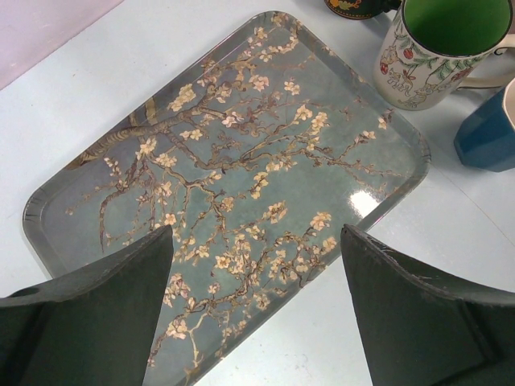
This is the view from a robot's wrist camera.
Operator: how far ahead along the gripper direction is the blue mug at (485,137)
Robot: It's 6.3 inches.
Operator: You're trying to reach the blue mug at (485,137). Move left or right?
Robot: My answer: right.
